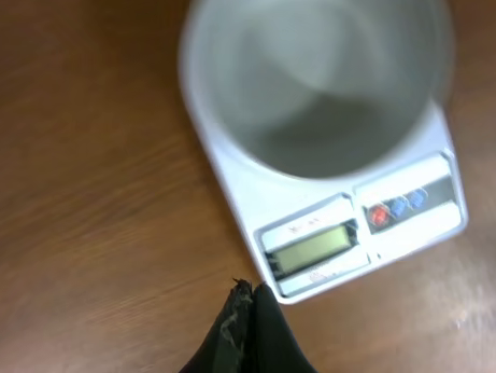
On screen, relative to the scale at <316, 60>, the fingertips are lower.
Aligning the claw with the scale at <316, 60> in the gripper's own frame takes 3.4 centimetres right and 4.4 centimetres up.
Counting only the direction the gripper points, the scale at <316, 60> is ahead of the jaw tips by 14.4 centimetres.
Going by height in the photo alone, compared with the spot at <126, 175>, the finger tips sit lower.
